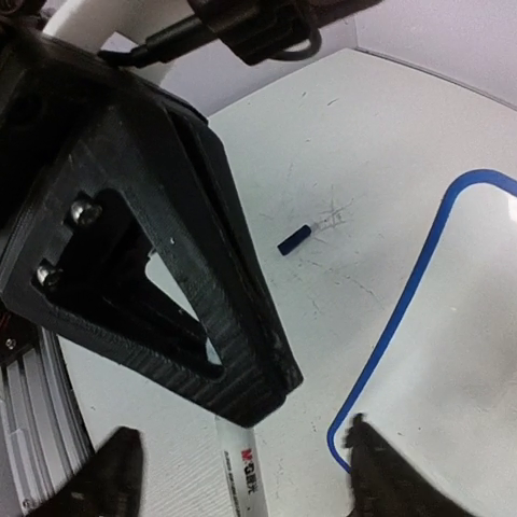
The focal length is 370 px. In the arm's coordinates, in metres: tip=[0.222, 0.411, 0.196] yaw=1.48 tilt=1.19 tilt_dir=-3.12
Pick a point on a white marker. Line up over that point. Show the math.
White marker: pixel (242, 470)
Where the gripper would land: (250, 444)
Error right in the picture ≈ -0.002 m
Error up in the picture ≈ -0.007 m
Picture right, in the arm's axes = (cos(yaw), sin(yaw)) = (cos(1.48), sin(1.48)) = (0.091, 0.996)
Picture up, in the arm's axes = (-sin(yaw), cos(yaw)) = (-0.996, 0.091)
Move = error right × picture right + error up × picture up = -0.002 × (0.091, 0.996) + (-0.007) × (-0.996, 0.091) = (0.007, -0.003) m
New position = tip + move = (0.222, 0.411) + (0.007, -0.003) = (0.229, 0.408) m
Length of the move = √(0.007² + (-0.003)²) = 0.008 m
Lined up already (within 0.02 m)? 0.008 < 0.02, so yes
